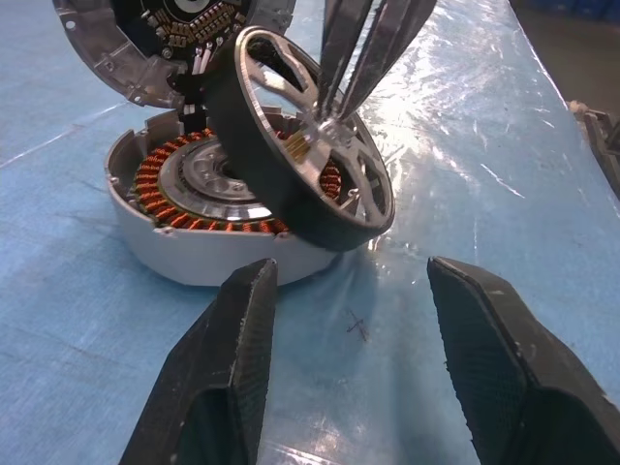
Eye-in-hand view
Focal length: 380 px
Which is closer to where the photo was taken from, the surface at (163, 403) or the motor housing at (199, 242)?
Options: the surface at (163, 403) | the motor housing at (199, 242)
the surface at (163, 403)
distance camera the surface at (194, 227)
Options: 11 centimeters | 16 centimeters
11 centimeters
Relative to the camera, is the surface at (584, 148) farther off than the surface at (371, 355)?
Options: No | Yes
Yes
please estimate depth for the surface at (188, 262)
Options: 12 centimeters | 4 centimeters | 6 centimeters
12 centimeters
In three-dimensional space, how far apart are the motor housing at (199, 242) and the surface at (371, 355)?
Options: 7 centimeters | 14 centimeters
7 centimeters
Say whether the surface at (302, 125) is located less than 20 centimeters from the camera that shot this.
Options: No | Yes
Yes
